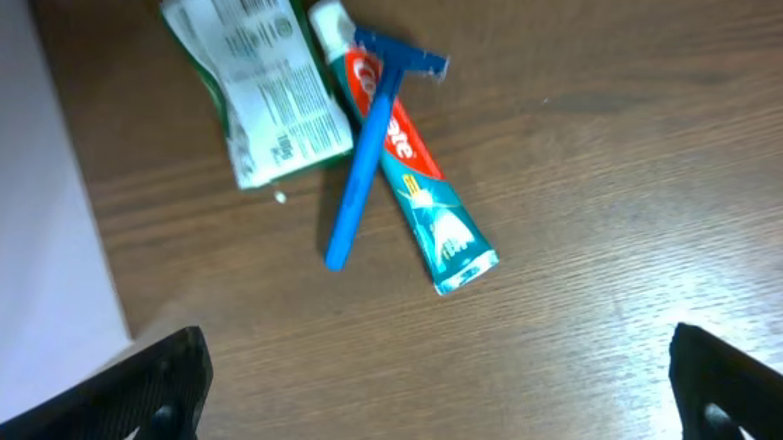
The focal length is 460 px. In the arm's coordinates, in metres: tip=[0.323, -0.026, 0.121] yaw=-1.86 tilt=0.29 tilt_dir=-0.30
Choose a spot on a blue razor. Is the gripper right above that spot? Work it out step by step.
Blue razor: pixel (362, 154)
Where the gripper would land: (428, 226)
Error right in the picture ≈ -0.029 m
Error up in the picture ≈ 0.034 m
Picture right, in the arm's axes = (cos(yaw), sin(yaw)) = (cos(-1.86), sin(-1.86)) = (-0.285, -0.958)
Picture up, in the arm's axes = (-sin(yaw), cos(yaw)) = (0.958, -0.285)
Move = error right × picture right + error up × picture up = -0.029 × (-0.285, -0.958) + 0.034 × (0.958, -0.285) = (0.041, 0.018) m
Target = tip + move = (0.323, -0.026) + (0.041, 0.018) = (0.364, -0.008) m
Distance to move = √(0.041² + 0.018²) = 0.045 m
Lined up (within 0.02 m)? 0.045 ≥ 0.02, so no
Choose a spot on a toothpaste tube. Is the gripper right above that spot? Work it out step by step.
Toothpaste tube: pixel (418, 181)
Where the gripper would land: (428, 226)
Error right in the picture ≈ -0.004 m
Error up in the picture ≈ 0.022 m
Picture right, in the arm's axes = (cos(yaw), sin(yaw)) = (cos(-1.86), sin(-1.86)) = (-0.285, -0.958)
Picture up, in the arm's axes = (-sin(yaw), cos(yaw)) = (0.958, -0.285)
Move = error right × picture right + error up × picture up = -0.004 × (-0.285, -0.958) + 0.022 × (0.958, -0.285) = (0.022, -0.002) m
Target = tip + move = (0.323, -0.026) + (0.022, -0.002) = (0.345, -0.028) m
Distance to move = √(0.022² + (-0.002)²) = 0.022 m
Lined up (within 0.02 m)? 0.022 ≥ 0.02, so no
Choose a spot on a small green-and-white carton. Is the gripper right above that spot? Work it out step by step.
Small green-and-white carton: pixel (256, 69)
Where the gripper would land: (428, 226)
Error right in the picture ≈ -0.073 m
Error up in the picture ≈ 0.070 m
Picture right, in the arm's axes = (cos(yaw), sin(yaw)) = (cos(-1.86), sin(-1.86)) = (-0.285, -0.958)
Picture up, in the arm's axes = (-sin(yaw), cos(yaw)) = (0.958, -0.285)
Move = error right × picture right + error up × picture up = -0.073 × (-0.285, -0.958) + 0.070 × (0.958, -0.285) = (0.088, 0.050) m
Target = tip + move = (0.323, -0.026) + (0.088, 0.050) = (0.411, 0.024) m
Distance to move = √(0.088² + 0.050²) = 0.101 m
Lined up (within 0.02 m)? 0.101 ≥ 0.02, so no
